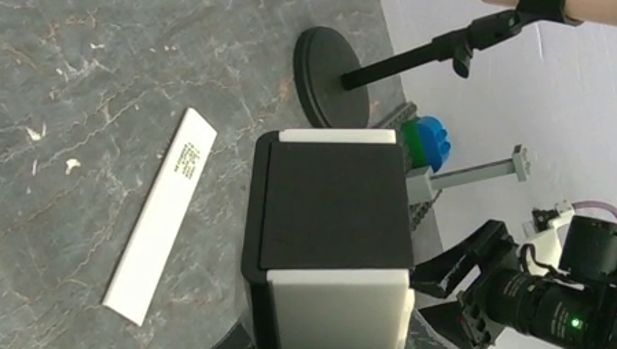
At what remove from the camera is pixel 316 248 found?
80 millimetres

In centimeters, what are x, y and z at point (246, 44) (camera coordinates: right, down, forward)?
(-4.9, -10.4, 49.4)

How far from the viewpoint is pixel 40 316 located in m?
0.30

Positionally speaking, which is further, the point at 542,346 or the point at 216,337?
the point at 542,346

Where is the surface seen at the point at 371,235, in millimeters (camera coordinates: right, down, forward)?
(9, 8, 81)

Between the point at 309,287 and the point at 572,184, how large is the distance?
0.72 meters

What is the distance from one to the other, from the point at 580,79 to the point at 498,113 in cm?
10.3

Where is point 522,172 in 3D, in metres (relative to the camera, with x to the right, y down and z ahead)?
(0.225, -0.002, 0.610)

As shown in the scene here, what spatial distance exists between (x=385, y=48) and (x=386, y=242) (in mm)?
677

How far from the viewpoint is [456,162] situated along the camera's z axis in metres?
0.78

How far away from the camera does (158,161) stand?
389 mm

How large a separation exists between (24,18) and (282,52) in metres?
0.24

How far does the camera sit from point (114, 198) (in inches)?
13.93

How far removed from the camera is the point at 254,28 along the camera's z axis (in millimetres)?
509

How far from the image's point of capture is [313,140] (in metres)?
0.09

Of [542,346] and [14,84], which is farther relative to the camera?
[542,346]

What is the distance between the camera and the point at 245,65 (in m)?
0.49

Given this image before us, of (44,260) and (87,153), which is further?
(87,153)

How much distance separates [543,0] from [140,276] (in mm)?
365

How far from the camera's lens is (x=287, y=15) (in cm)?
55.6

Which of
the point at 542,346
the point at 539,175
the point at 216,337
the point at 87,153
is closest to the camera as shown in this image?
the point at 87,153

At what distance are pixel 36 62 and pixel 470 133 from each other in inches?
22.05

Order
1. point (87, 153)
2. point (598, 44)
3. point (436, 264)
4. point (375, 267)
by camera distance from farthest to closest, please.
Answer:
1. point (598, 44)
2. point (436, 264)
3. point (87, 153)
4. point (375, 267)
